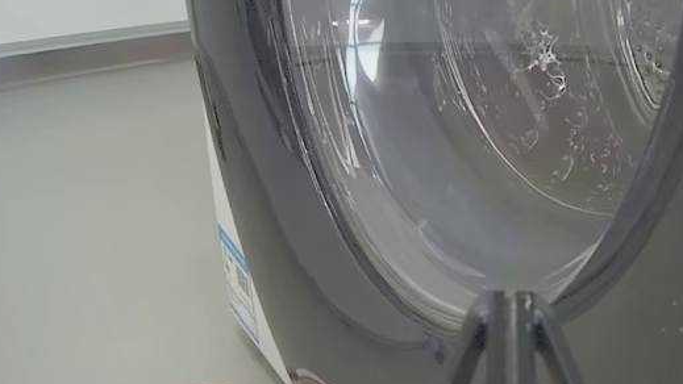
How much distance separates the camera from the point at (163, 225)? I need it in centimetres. It's about 83.0 cm away.
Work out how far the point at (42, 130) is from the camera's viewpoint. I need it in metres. Approximately 0.983 m.
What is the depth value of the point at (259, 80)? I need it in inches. It's 14.6 in away.
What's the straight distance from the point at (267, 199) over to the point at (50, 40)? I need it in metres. Around 0.798 m, point to point.
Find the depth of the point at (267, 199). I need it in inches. It's roughly 14.7 in from the lens.
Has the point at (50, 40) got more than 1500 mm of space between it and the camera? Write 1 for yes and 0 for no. 0
